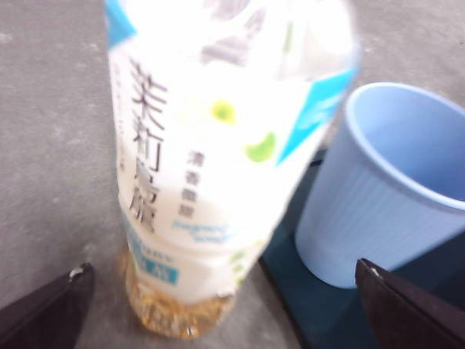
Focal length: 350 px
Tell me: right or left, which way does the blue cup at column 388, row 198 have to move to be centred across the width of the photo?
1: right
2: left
2

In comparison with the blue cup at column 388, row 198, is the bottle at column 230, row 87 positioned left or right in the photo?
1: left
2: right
1

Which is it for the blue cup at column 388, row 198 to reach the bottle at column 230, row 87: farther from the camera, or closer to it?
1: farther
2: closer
2

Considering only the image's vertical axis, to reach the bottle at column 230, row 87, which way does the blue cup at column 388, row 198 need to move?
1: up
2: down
1

